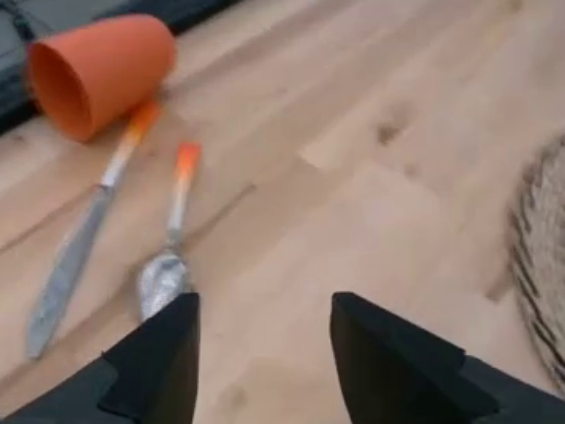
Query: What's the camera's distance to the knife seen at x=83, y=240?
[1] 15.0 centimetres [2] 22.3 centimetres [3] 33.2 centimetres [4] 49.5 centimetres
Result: [3] 33.2 centimetres
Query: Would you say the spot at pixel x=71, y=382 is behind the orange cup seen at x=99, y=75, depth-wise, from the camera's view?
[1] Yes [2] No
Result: [2] No
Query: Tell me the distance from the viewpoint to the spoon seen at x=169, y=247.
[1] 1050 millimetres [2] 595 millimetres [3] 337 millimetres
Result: [3] 337 millimetres
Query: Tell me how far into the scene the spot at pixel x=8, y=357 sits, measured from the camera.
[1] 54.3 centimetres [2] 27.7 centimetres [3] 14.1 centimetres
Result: [2] 27.7 centimetres
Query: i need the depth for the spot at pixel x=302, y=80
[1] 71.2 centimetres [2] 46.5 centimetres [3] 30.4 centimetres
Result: [2] 46.5 centimetres
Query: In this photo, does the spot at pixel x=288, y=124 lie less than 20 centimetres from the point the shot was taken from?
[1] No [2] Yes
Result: [1] No
